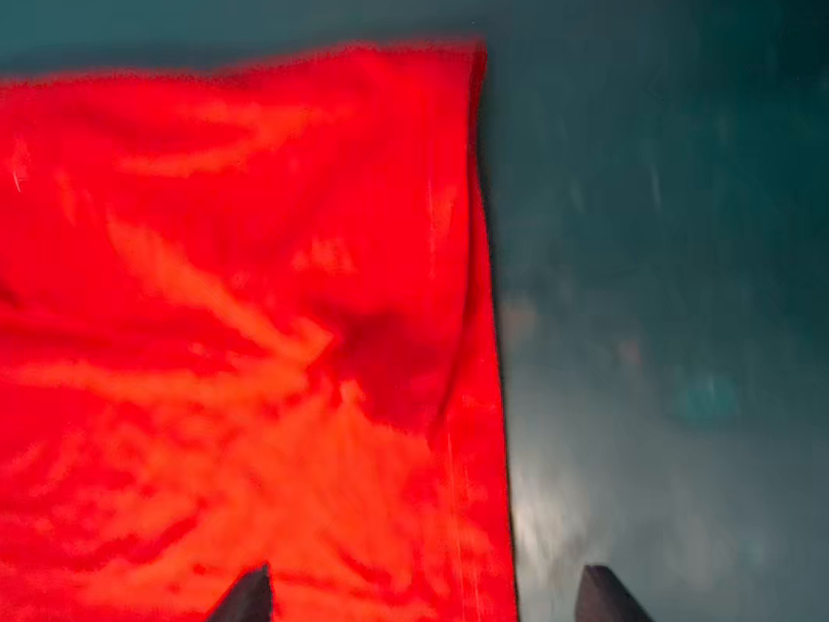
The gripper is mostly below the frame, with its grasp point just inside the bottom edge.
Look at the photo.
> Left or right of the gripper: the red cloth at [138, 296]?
Left
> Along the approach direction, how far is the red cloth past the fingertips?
150 millimeters
